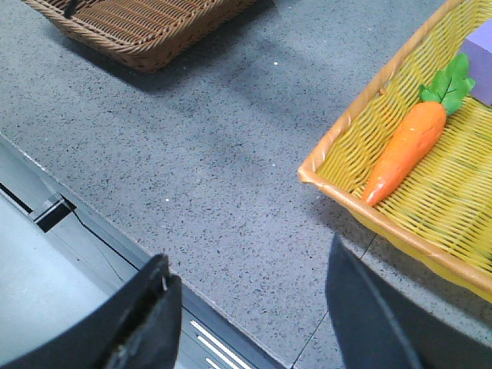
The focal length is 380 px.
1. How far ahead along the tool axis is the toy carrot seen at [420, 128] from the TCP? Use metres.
About 0.258 metres
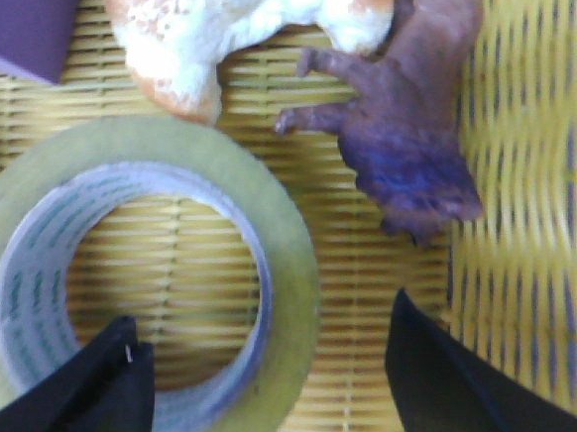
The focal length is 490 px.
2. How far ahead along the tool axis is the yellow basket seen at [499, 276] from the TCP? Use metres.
About 0.055 metres
